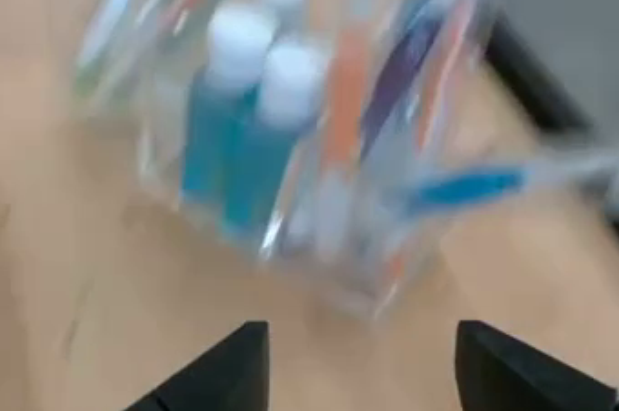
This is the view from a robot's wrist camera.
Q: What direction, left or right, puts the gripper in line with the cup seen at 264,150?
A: Left, judging by the image.
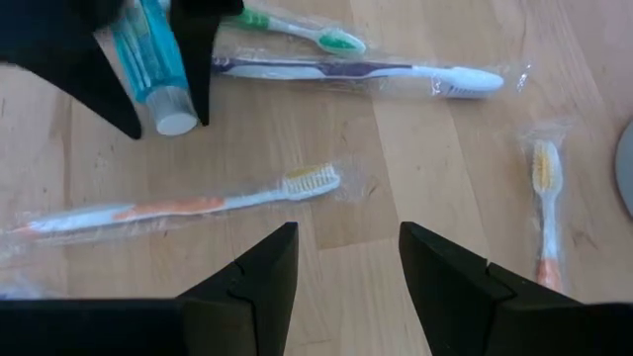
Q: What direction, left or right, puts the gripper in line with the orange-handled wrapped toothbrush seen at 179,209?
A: Left, judging by the image.
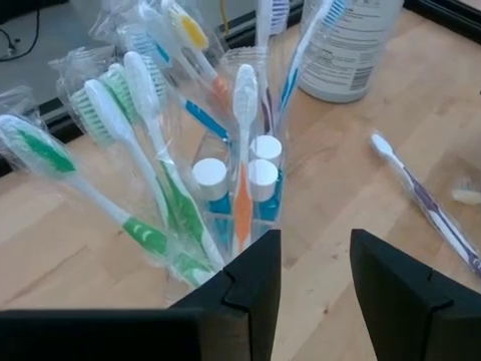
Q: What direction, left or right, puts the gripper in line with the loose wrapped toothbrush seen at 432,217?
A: Right, judging by the image.
